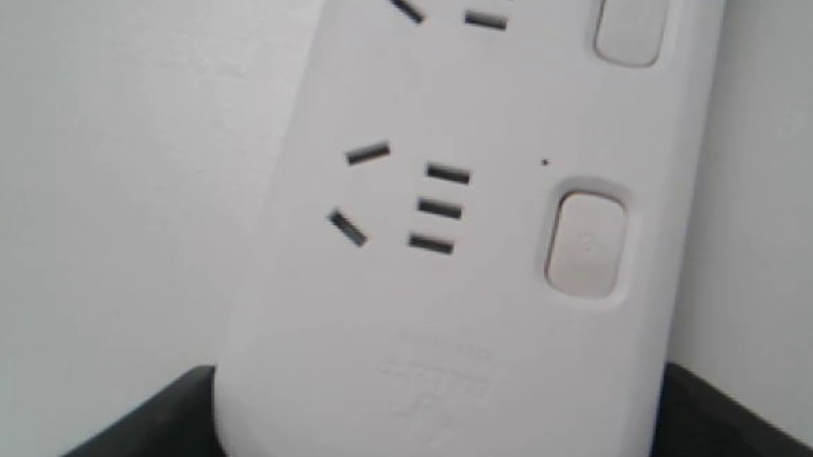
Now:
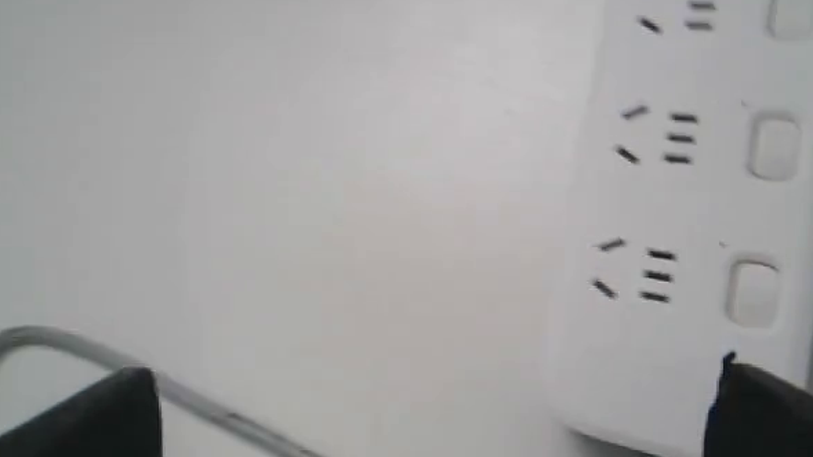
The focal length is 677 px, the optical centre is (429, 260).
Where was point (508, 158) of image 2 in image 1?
[214, 15]
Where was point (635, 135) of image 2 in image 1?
out of view
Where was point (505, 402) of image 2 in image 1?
hidden
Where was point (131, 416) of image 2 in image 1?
on the gripper
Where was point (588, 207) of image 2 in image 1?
[332, 81]
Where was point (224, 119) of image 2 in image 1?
out of view
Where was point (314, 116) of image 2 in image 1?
out of view
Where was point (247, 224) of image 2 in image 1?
out of view
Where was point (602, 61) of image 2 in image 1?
out of view
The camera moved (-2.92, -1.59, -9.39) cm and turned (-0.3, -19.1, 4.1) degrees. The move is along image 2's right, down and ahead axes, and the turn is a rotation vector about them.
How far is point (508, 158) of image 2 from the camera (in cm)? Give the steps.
Same point in image 1: (214, 15)
Lens distortion: small
Corrected for the turn = (214, 15) rotated by (0.3, 19.1, -4.1) degrees = (430, 31)
Shift in y = 31 - 158 = -127 px
Pixels from centre = 31 - 260 = -229 px
Depth = (focal length · move down - pixels from centre · move ahead) / shift = (677 · (-1.59) - (-229) · (-9.39)) / (-127) = (-1076.43 - 2150.31) / (-127) = -3226.74 / (-127) = 25.4 cm
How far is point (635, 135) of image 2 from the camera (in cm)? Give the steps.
Same point in image 1: out of view, so can't triangulate
Depth ≈ 21.2 cm
